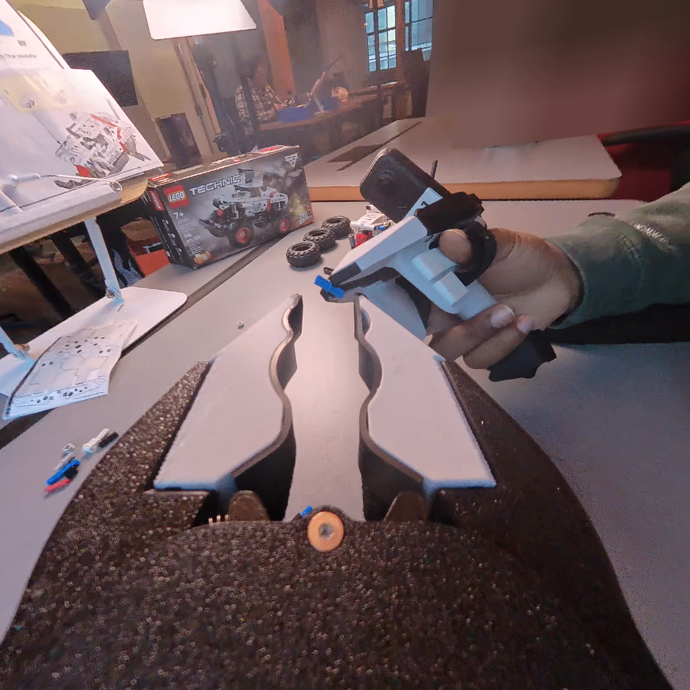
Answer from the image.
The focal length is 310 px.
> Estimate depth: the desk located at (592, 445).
0.227 metres.
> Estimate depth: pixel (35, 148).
0.316 metres.
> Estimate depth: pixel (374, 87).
4.140 metres.
